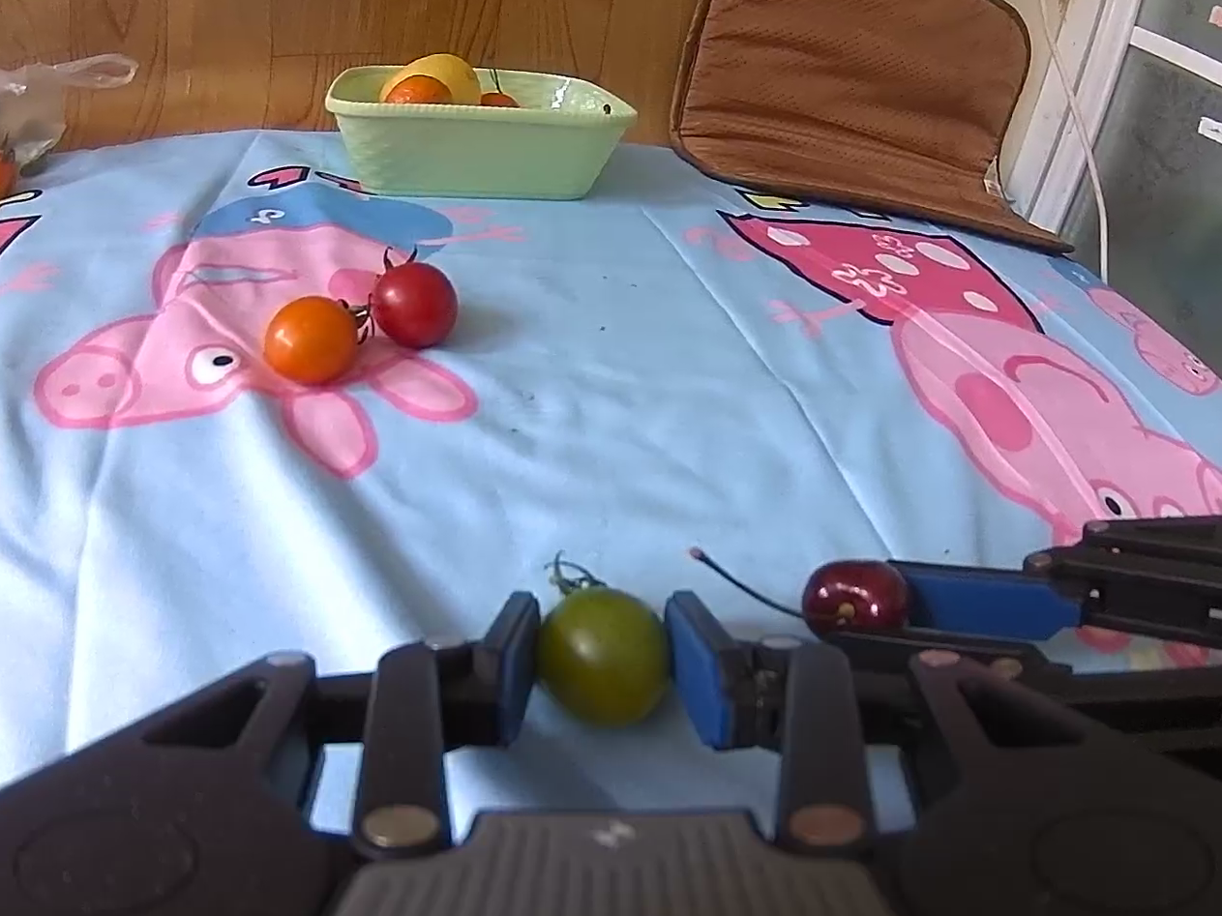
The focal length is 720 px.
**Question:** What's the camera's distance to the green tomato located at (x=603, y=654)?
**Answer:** 134 millimetres

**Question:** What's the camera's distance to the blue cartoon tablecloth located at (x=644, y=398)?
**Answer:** 248 millimetres

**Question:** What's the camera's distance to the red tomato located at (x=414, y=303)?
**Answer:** 239 millimetres

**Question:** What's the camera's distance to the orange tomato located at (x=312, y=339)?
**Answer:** 215 millimetres

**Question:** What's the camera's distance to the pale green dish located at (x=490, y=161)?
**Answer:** 360 millimetres

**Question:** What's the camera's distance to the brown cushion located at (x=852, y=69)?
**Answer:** 569 millimetres

